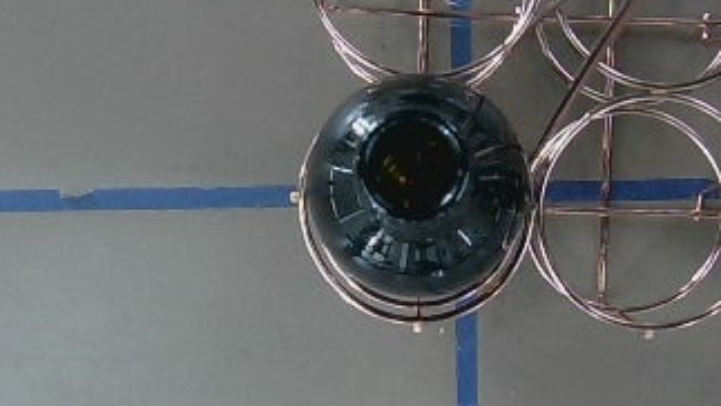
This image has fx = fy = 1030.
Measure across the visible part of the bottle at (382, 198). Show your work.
Real size ≈ 7.5 cm
Opposite edges: (300, 198), (530, 198)
Apparent size = 530 - 300 = 230 px
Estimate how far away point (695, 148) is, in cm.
48.5
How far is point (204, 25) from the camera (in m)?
0.475
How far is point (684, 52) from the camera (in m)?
0.482
